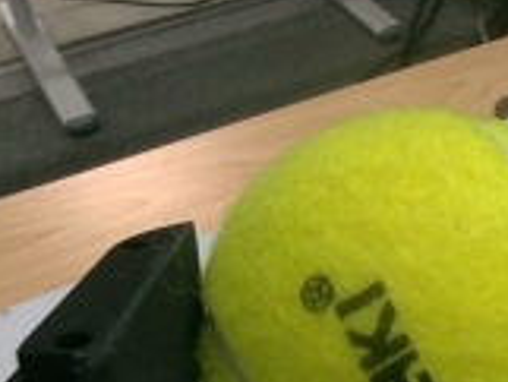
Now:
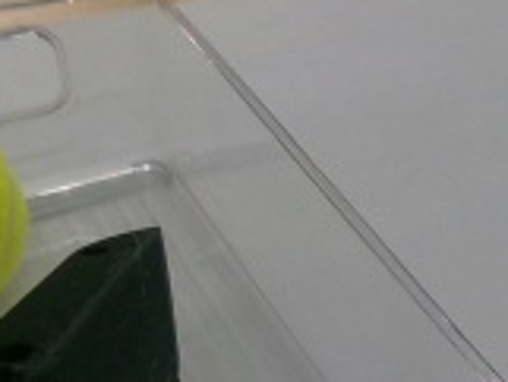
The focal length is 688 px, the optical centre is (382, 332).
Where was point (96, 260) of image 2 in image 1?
on the gripper
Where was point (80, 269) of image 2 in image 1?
on the gripper
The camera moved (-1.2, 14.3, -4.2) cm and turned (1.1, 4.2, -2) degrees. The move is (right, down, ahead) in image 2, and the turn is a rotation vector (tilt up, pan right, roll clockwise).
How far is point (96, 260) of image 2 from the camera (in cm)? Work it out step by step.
Same point in image 1: it moves with the camera, so can't triangulate
Depth by eye ≈ 9.2 cm
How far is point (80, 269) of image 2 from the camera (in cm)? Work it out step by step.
Same point in image 1: it moves with the camera, so can't triangulate
Depth by eye ≈ 9.0 cm
